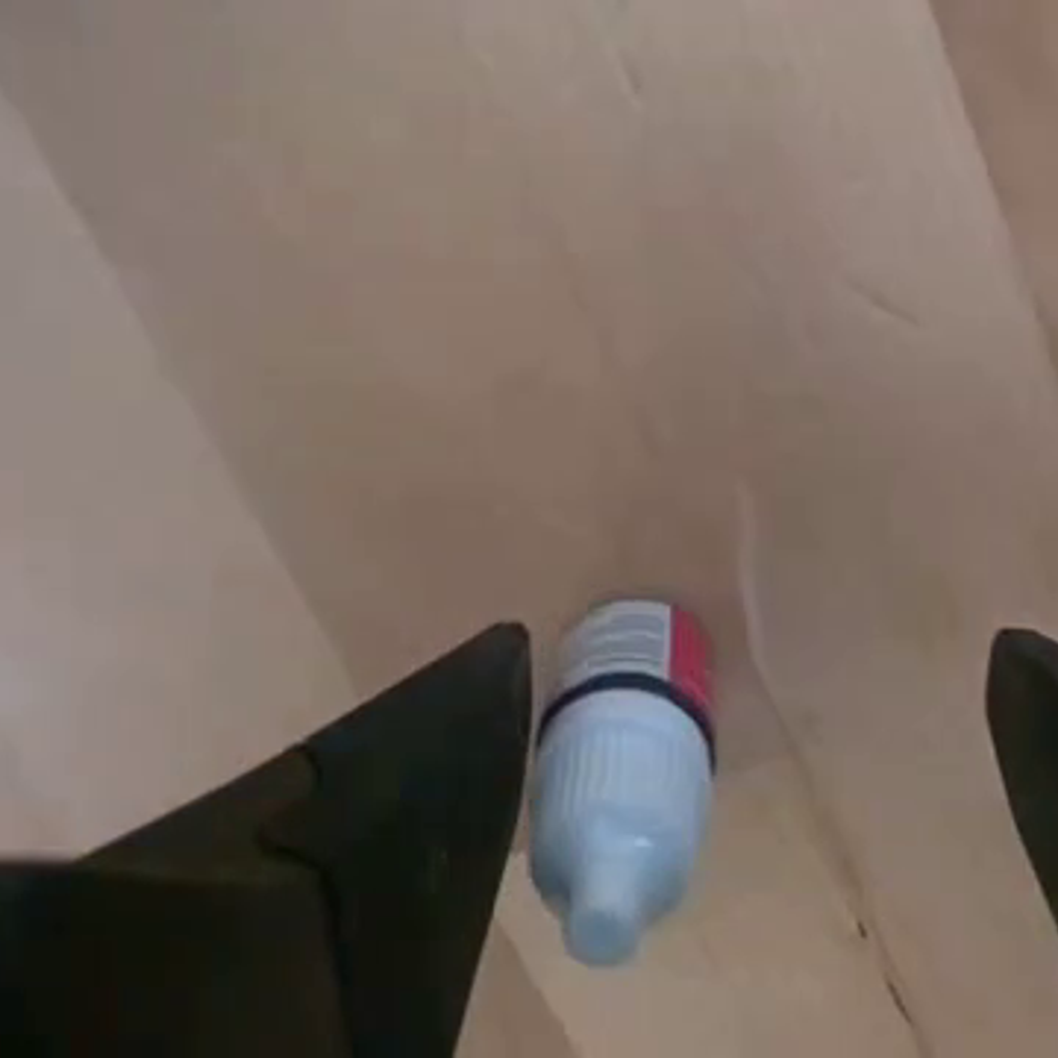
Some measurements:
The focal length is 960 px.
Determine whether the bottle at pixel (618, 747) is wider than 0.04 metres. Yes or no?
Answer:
no
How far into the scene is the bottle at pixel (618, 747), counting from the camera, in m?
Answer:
Close to 0.085 metres.
